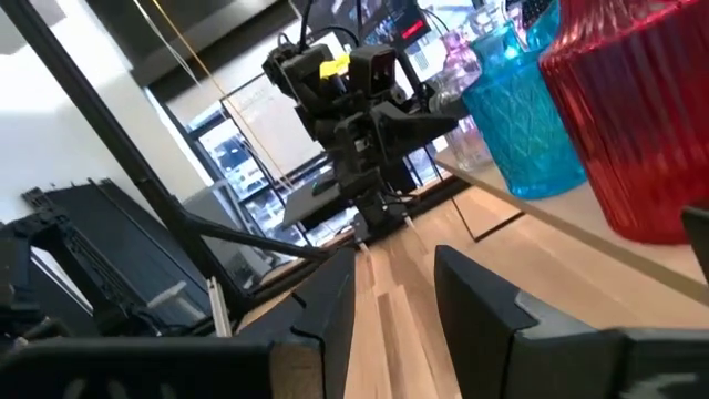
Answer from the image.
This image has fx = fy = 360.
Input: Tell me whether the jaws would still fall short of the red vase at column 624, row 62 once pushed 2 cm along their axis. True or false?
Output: true
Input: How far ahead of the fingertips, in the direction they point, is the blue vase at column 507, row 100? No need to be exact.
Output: The blue vase at column 507, row 100: 13 cm.
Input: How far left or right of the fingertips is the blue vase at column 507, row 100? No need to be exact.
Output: Looks like 8 cm right.
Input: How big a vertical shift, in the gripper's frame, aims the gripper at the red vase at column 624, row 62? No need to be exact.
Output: Offset is 6 cm up.
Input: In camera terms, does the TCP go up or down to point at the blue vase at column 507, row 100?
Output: Up in the wrist-cam view.
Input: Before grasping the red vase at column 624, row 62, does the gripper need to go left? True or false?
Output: false
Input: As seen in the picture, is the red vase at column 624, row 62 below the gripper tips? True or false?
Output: False.
